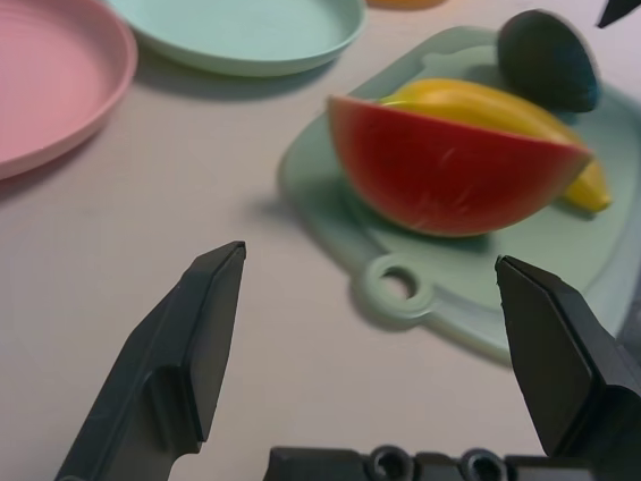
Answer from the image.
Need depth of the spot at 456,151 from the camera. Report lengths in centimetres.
21.3
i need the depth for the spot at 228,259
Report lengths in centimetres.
11.2
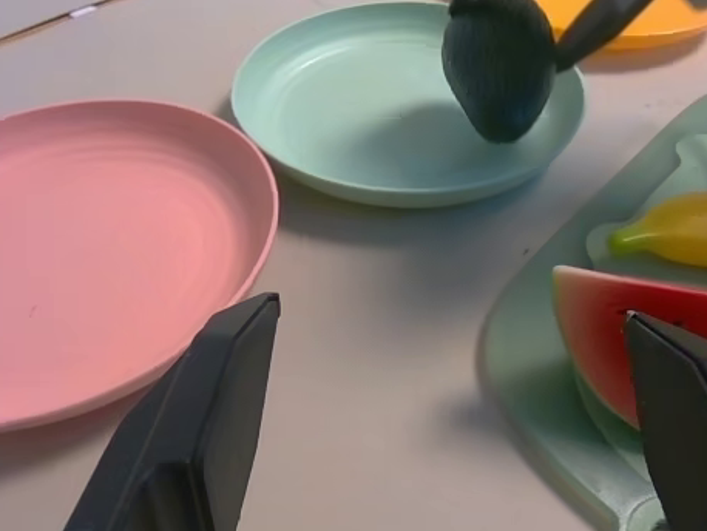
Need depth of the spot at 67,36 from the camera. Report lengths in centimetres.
46.8
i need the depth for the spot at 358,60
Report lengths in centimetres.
40.8
